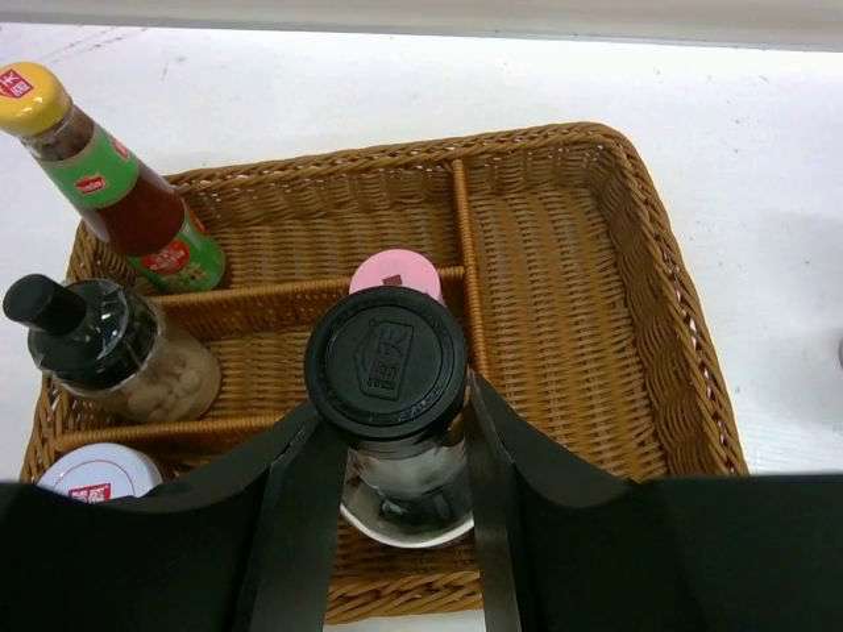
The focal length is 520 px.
Which way is the basket @ x=665, y=344, left or right of the gripper jaws?
right
How far past the fingertips, in the pointing direction, is the black-topped jar @ x=112, y=349 (cm)?
7.7cm
Of the yellow-capped bottle @ x=92, y=171 and the red-and-white-lidded jar @ x=98, y=472, which do my fingertips lie closer to?
the red-and-white-lidded jar
Give the horizontal offset in the image from the fingertips to the black-topped jar @ x=112, y=349. In cm, please.
15.3cm left
Is 2cm more than the distance from the fingertips to the tall dark bottle @ x=386, y=364? Return a boolean.
false
How big is the gap between the gripper tips and the pink-lidded jar @ x=395, y=274 (cm)?
12.3cm
